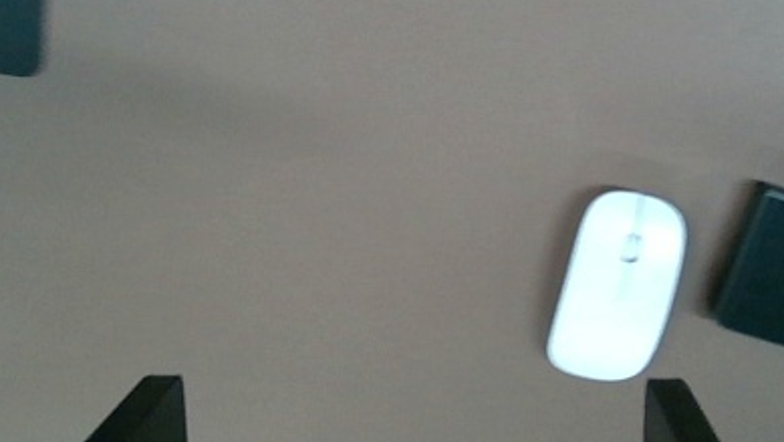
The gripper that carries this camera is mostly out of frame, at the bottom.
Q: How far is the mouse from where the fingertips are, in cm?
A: 26.6
